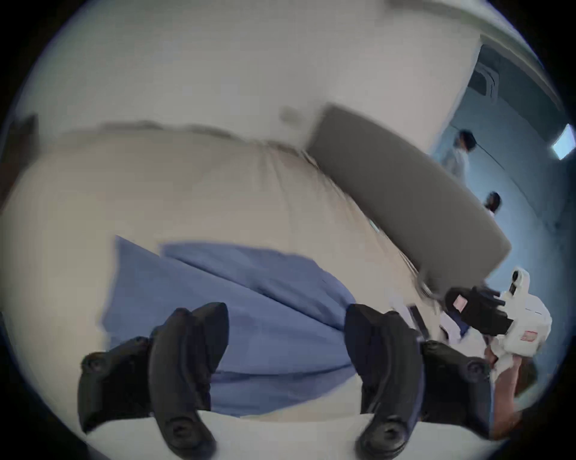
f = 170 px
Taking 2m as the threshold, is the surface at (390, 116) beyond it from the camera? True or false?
false

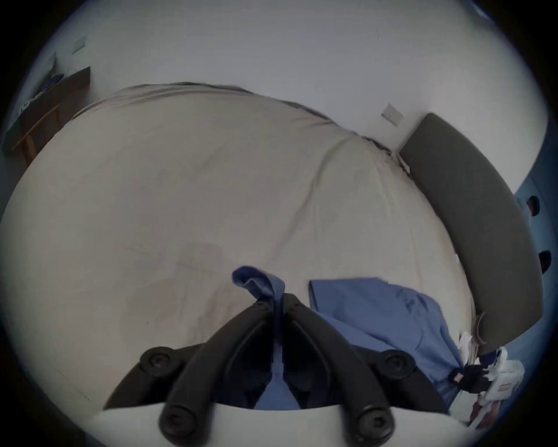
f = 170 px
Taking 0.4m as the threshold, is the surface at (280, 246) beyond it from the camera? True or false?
false

